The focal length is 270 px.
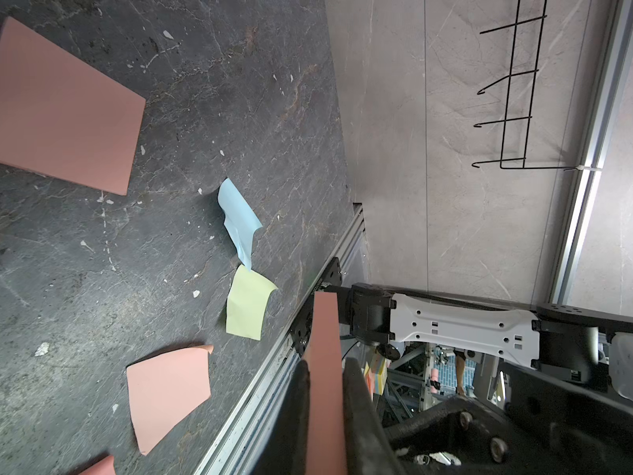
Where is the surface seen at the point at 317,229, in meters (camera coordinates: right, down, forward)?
(0.003, -0.015, 0.511)

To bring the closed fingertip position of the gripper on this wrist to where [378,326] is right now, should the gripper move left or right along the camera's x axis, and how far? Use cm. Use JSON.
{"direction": "right", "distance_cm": 9.4}

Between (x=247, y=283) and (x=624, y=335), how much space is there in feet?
1.39

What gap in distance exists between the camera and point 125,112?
20.5 centimetres

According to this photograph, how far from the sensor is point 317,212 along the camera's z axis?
50.3 centimetres

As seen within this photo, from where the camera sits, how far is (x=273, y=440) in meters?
0.07

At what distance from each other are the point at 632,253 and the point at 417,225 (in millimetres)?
429

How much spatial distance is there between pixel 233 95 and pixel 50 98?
0.17 metres

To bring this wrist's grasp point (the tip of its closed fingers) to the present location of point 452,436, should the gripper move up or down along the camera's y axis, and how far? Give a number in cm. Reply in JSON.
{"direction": "down", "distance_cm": 3.1}

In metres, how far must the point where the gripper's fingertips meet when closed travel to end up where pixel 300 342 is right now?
0.38

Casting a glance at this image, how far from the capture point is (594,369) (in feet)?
0.97

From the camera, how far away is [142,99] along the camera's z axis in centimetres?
21.5

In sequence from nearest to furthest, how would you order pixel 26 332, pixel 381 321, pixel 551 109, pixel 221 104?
pixel 26 332 < pixel 221 104 < pixel 381 321 < pixel 551 109

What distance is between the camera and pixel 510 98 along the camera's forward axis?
1.614ft

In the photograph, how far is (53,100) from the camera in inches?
6.73

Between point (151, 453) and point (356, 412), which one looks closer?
point (356, 412)

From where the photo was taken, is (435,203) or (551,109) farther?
(435,203)

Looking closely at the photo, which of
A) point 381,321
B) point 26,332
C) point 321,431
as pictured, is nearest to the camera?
point 321,431

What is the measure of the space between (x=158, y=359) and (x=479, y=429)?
0.24 meters

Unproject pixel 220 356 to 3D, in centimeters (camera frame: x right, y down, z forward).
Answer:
(-10.8, 12.5, 31.0)

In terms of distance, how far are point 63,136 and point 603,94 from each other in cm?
70.8

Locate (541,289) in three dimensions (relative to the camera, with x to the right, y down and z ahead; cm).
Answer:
(56.2, 12.1, 64.5)

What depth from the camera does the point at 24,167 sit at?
16.3 cm

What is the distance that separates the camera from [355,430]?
67 millimetres

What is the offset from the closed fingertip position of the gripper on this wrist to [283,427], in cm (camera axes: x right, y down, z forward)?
(-1.2, -0.2, -2.9)

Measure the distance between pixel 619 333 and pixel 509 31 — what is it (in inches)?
18.71

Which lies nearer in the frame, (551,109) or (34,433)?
(34,433)
